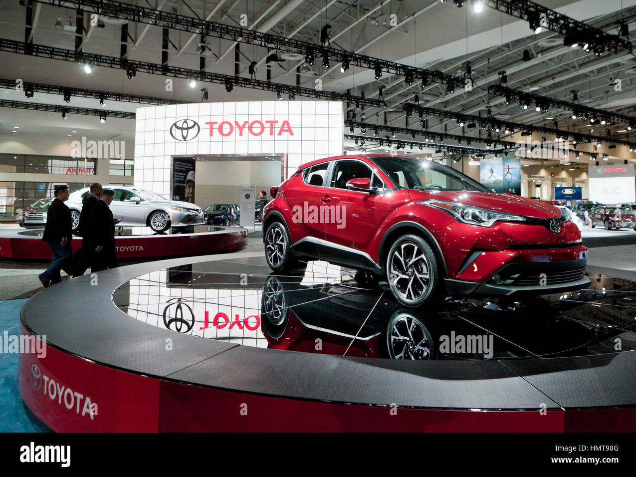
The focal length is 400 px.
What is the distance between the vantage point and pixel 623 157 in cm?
3442

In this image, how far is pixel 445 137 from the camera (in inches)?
1015

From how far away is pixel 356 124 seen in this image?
22.4 metres

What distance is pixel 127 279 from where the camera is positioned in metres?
4.24

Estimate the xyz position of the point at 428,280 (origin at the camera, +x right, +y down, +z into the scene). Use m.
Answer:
(0.80, 0.30, 2.92)

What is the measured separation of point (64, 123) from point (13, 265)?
56.8 feet

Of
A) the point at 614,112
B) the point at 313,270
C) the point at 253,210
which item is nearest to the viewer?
the point at 313,270

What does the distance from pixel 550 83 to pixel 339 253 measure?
19.9 meters

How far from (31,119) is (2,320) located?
22137 mm

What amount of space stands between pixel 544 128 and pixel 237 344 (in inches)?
1082

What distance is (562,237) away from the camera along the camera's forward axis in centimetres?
277

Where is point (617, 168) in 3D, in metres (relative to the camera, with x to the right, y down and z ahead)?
(19.62, -4.59, 26.13)

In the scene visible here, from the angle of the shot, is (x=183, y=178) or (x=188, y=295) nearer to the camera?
(x=188, y=295)

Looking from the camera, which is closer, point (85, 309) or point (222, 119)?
point (85, 309)

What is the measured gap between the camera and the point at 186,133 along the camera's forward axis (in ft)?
46.3

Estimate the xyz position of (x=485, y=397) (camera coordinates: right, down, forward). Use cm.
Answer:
(64, 61, 154)

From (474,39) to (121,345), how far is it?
555 inches

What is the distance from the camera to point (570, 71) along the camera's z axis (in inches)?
689

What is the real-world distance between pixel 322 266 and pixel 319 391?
174 inches

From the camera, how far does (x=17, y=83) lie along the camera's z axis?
14.8 m

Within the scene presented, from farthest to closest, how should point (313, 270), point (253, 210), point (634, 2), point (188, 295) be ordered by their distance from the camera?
point (253, 210), point (634, 2), point (313, 270), point (188, 295)

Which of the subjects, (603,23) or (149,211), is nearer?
(149,211)

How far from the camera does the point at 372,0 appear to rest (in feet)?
45.7
